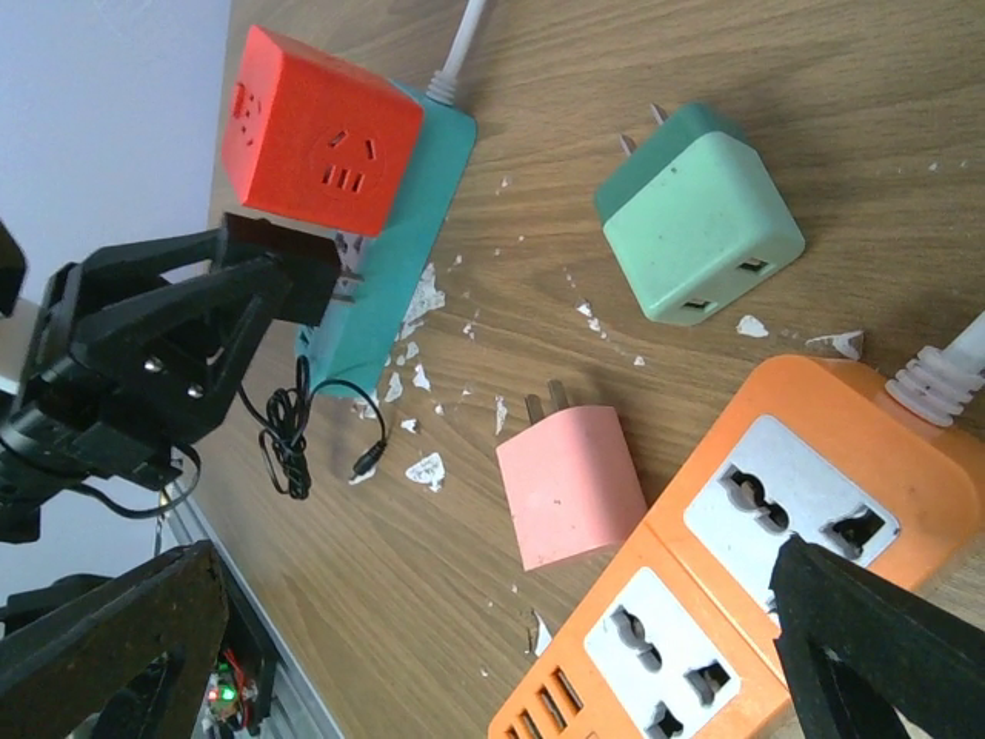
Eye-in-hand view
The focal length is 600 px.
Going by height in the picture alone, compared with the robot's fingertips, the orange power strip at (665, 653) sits lower.
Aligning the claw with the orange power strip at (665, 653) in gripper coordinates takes 4.1 cm right and 5.3 cm down.
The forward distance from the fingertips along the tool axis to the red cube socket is 17.0 cm.
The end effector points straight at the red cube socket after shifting 6.6 cm left and 5.1 cm up.
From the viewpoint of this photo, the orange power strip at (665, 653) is 14.4 cm away.
